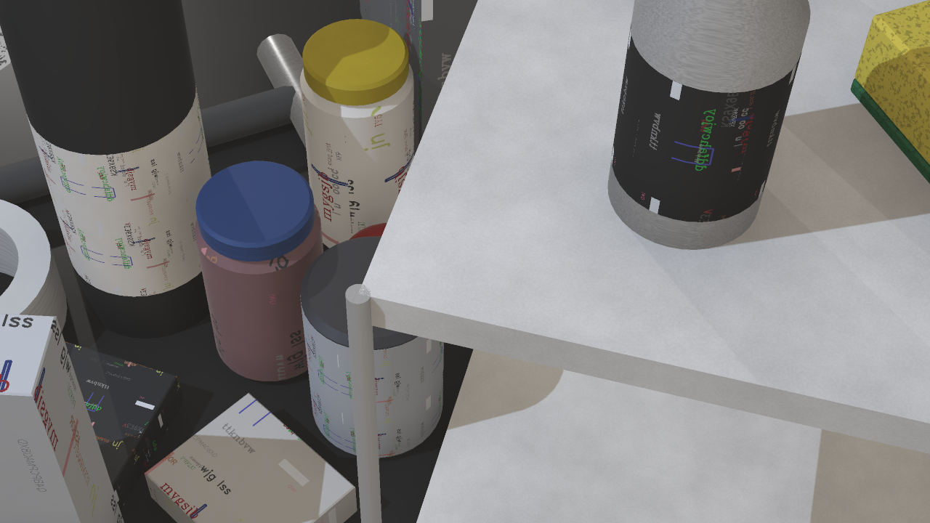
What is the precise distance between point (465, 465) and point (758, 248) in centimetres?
30.1

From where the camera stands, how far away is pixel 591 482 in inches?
29.77

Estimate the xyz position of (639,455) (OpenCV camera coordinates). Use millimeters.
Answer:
(95, 105, 768)

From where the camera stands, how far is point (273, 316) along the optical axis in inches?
29.96

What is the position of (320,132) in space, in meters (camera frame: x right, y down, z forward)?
(-0.081, -0.073, 0.794)

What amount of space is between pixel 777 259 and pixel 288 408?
37.7 cm

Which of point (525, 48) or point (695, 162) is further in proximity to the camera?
point (525, 48)

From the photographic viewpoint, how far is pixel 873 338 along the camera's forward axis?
0.48 m

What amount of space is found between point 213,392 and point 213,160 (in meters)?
0.18

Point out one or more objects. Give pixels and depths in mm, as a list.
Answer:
- box [249,474]: 743 mm

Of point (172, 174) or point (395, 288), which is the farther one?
point (172, 174)

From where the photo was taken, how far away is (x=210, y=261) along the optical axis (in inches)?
29.05

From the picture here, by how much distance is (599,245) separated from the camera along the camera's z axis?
503mm

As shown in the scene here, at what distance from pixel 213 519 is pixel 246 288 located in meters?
0.12

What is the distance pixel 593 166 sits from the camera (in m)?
0.53

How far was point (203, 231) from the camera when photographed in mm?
731

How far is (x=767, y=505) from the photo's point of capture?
750 mm

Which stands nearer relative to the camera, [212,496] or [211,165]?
[212,496]
